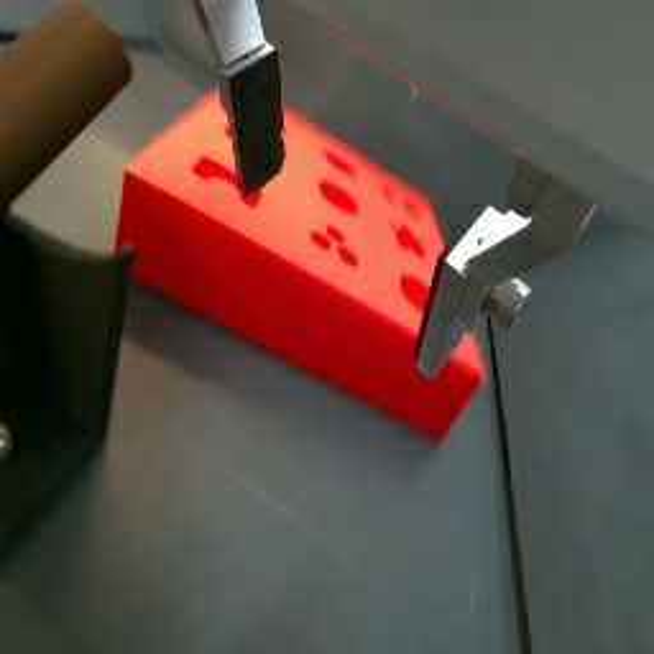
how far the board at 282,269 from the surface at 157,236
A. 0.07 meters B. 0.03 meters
A
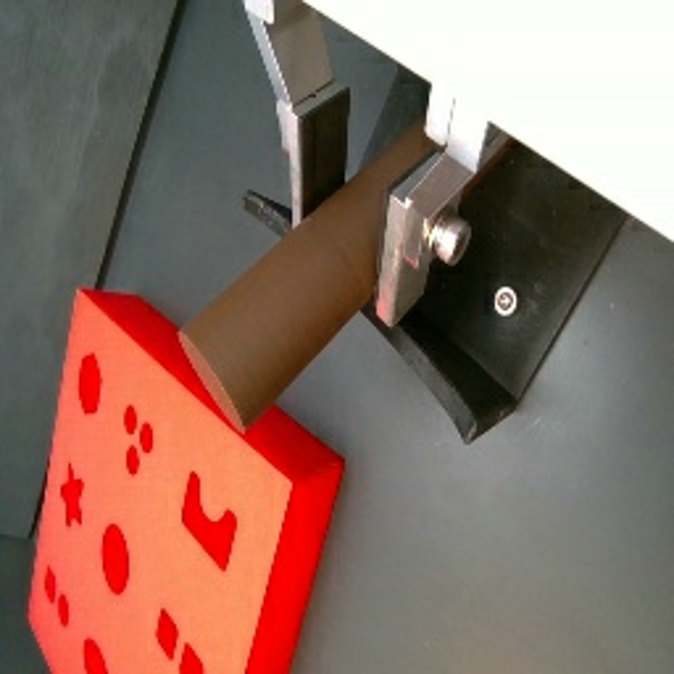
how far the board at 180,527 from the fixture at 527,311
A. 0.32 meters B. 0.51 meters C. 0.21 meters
C
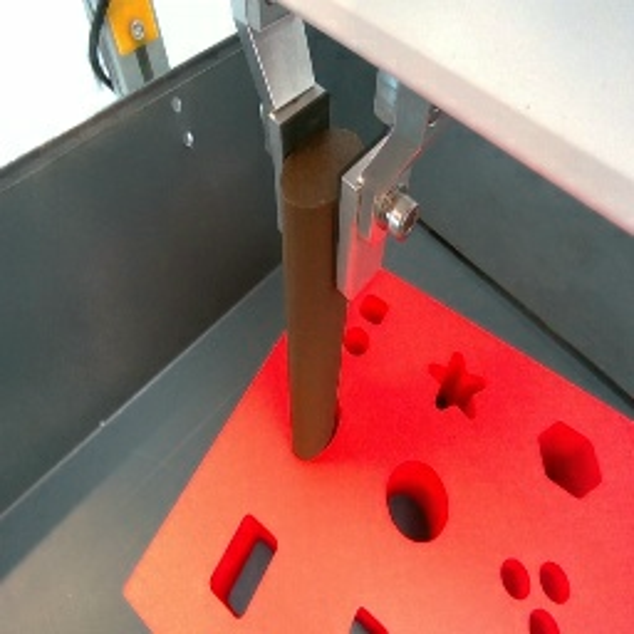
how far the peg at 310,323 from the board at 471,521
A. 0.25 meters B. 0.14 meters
B
